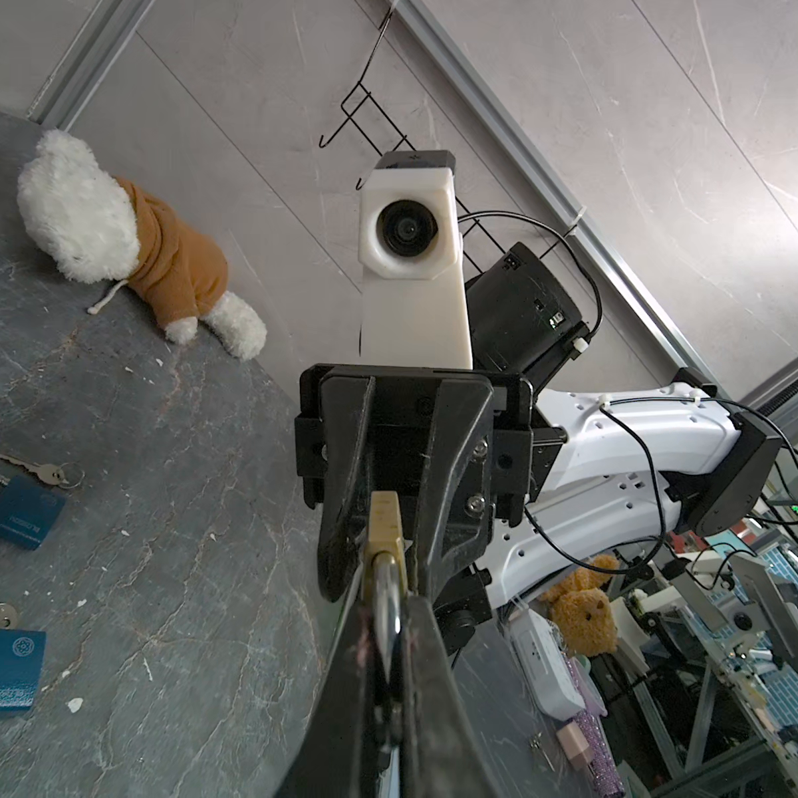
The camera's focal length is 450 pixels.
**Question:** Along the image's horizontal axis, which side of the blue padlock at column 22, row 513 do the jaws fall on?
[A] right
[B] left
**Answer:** A

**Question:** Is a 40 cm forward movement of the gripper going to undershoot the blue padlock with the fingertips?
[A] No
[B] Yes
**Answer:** A

